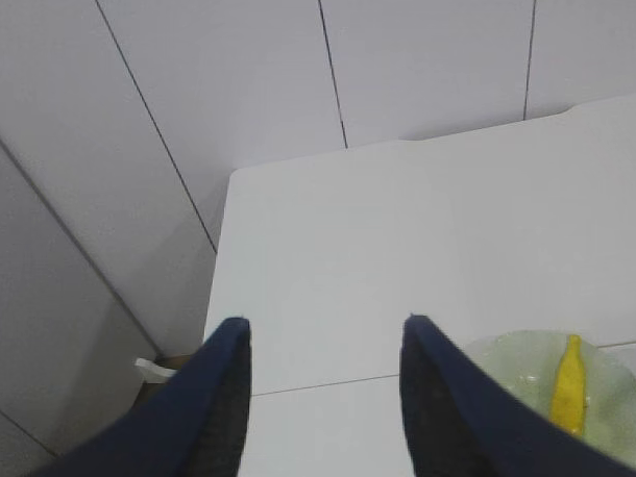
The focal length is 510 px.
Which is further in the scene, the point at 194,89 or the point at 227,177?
the point at 227,177

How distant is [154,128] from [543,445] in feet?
3.816

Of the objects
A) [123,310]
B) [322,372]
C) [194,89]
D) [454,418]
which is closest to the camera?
[454,418]

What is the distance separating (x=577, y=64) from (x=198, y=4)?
2.546ft

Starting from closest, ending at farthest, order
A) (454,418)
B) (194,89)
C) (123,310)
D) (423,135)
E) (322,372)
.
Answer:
1. (454,418)
2. (322,372)
3. (194,89)
4. (423,135)
5. (123,310)

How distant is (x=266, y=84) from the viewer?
1068 mm

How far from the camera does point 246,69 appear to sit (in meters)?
1.041

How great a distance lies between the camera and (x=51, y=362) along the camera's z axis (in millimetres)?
1269

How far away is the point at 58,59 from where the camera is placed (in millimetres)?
1008

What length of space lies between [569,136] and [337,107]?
487mm

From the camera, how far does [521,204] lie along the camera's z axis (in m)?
0.952

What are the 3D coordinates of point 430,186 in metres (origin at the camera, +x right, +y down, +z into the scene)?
(0.228, -0.105, 1.039)

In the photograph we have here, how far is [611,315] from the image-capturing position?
0.758m

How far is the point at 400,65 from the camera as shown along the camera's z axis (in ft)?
3.449

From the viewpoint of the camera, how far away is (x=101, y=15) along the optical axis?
95.4 cm

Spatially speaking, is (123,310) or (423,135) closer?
(423,135)

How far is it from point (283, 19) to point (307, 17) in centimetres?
4.6

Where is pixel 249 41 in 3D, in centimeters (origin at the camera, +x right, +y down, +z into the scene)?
(-13.4, -38.9, 99.8)

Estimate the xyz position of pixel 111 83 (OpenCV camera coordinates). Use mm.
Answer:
(-426, -319, 1050)

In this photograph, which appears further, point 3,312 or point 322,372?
point 3,312

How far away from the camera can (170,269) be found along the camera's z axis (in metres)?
1.460

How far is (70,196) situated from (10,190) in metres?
0.133

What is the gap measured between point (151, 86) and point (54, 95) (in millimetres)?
203
